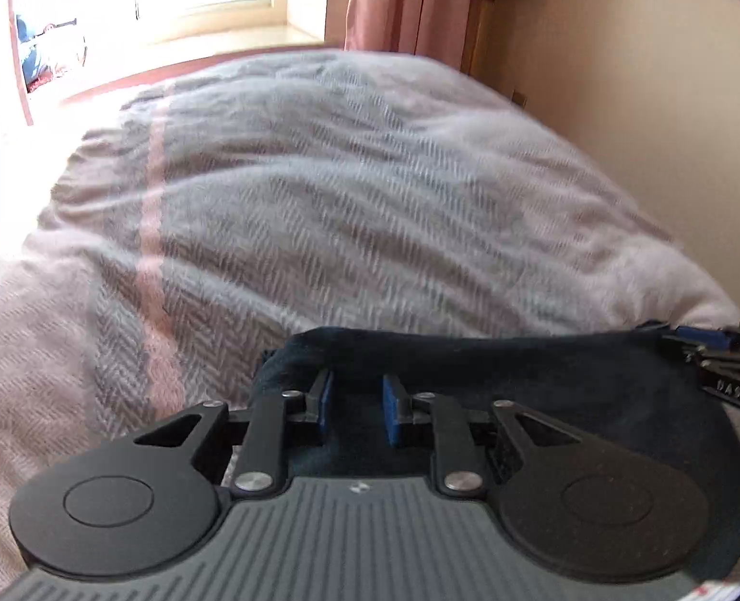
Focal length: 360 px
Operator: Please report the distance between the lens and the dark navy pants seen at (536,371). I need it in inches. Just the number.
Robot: 7.0
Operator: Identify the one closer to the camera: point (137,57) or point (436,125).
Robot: point (436,125)
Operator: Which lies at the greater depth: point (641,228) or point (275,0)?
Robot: point (275,0)
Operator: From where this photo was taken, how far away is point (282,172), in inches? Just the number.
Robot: 12.3
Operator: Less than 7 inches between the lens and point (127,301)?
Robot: no
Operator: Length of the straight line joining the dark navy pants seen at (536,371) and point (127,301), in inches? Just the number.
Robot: 10.6
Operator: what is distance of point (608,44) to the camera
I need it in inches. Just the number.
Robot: 28.7
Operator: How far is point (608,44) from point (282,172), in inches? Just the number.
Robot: 47.4
